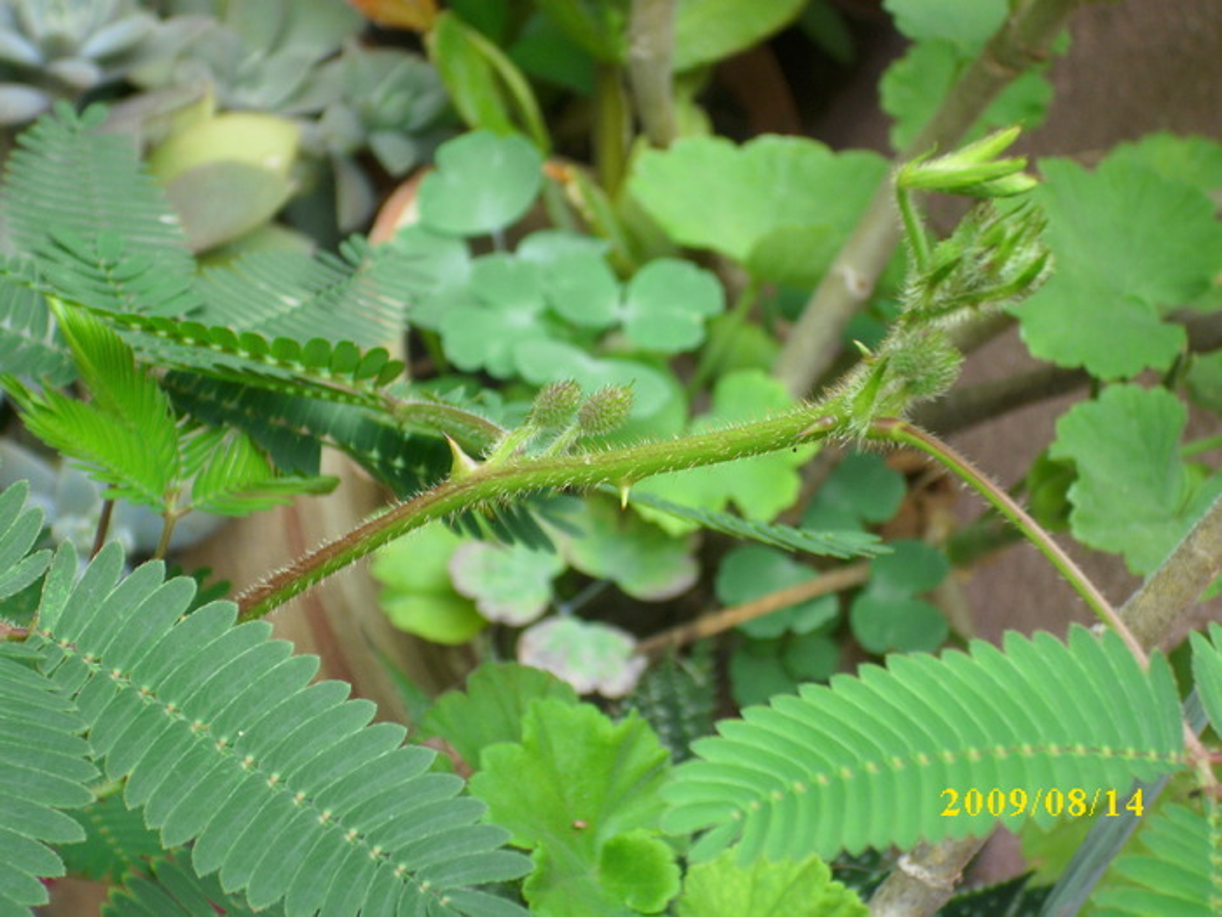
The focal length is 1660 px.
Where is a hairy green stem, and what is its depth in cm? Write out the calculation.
Location: (536, 479)
Endpoints: (238, 599), (819, 406)
Size in pixels = sqrt((819 - 238)^2 + (599 - 406)^2) = 612 px
Real size ≈ 5.9 cm
Distance from the camera = focal length * real size / size in pixels = 1660 * 5.9 / 612 = 16.0 cm
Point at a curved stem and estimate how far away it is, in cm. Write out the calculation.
Location: (1013, 514)
Endpoints: (884, 420), (1146, 657)
Size in pixels = sqrt((1146 - 884)^2 + (657 - 420)^2) = 353 px
Real size ≈ 3.4 cm
Distance from the camera = focal length * real size / size in pixels = 1660 * 3.4 / 353 = 16.0 cm
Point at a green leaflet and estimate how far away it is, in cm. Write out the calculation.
Location: (926, 746)
Endpoints: (671, 802), (1173, 690)
Size in pixels = sqrt((1173 - 671)^2 + (802 - 690)^2) = 514 px
Real size ≈ 4.6 cm
Distance from the camera = focal length * real size / size in pixels = 1660 * 4.6 / 514 = 14.9 cm
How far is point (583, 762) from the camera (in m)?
0.18
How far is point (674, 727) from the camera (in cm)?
23.6
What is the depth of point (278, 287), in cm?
20.8
